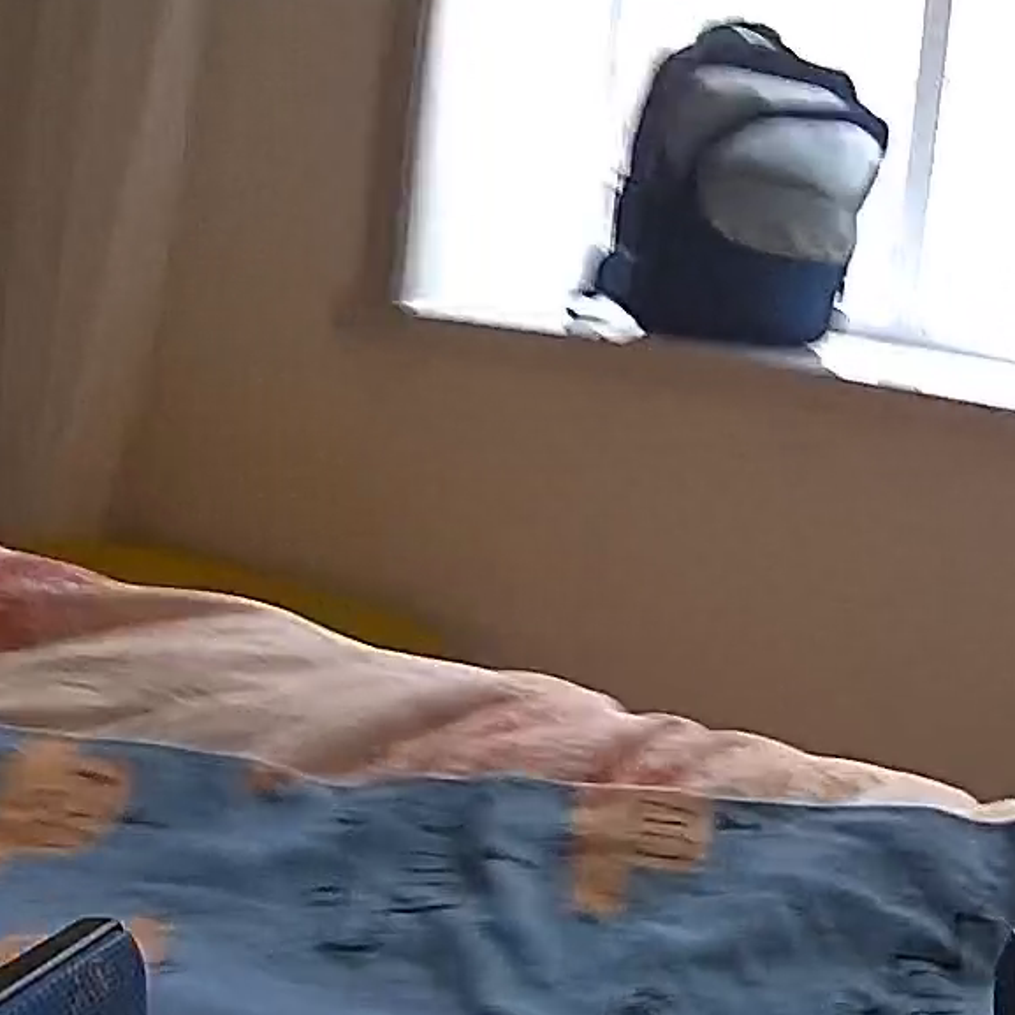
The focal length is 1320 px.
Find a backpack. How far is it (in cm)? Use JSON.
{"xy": [753, 150], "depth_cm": 158.0}
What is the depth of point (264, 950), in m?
0.34
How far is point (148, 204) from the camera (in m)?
1.71
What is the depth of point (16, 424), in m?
1.79
